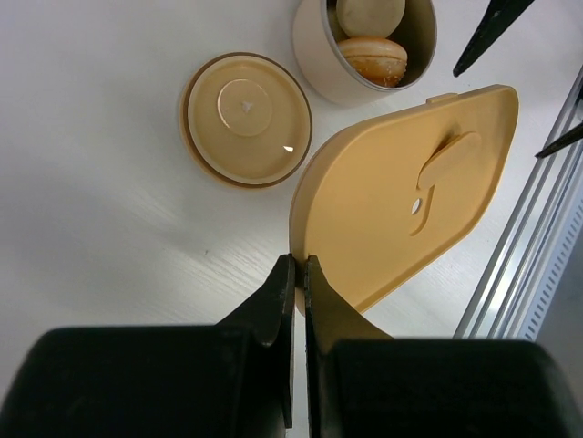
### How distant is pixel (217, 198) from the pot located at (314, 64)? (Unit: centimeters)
14.1 centimeters

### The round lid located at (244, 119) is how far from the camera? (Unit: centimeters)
29.5 centimeters

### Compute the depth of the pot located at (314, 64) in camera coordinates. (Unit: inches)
11.9 inches

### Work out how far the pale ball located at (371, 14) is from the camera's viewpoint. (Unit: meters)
0.309 meters

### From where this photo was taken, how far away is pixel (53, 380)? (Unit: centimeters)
3.2 centimeters

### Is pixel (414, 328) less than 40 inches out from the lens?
Yes

